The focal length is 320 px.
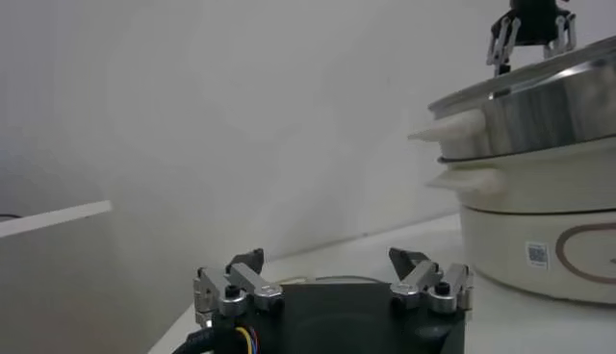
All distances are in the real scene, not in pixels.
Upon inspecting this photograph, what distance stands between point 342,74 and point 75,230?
28.09 inches

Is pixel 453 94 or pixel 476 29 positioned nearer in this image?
pixel 453 94

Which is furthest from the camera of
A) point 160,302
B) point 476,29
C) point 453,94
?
point 160,302

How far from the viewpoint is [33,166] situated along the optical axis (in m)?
0.727

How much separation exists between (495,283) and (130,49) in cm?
80.9

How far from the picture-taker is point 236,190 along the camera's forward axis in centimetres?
71.7

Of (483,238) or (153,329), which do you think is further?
(153,329)

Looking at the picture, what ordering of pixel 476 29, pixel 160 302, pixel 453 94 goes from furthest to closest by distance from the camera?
pixel 160 302
pixel 476 29
pixel 453 94

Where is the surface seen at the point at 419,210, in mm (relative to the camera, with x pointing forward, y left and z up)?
(706, -242, -67)

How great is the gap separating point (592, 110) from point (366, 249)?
1.426 feet

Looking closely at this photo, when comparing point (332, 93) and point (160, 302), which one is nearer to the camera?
point (332, 93)

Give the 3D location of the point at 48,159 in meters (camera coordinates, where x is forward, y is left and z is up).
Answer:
(0.725, 0.608, 0.048)

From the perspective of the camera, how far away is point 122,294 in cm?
74.7

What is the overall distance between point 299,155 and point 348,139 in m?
0.114

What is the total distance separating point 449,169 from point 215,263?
22.32 inches

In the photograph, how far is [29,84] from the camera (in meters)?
0.709

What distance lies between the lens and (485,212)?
340 mm

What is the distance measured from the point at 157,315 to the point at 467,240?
2.325ft

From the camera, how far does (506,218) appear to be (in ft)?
1.023

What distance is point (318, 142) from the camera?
70.1 centimetres

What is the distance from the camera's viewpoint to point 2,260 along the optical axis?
29.29 inches

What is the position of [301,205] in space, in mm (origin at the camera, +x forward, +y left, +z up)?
(715, 21, -57)

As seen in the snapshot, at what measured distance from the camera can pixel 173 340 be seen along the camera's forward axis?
447 mm
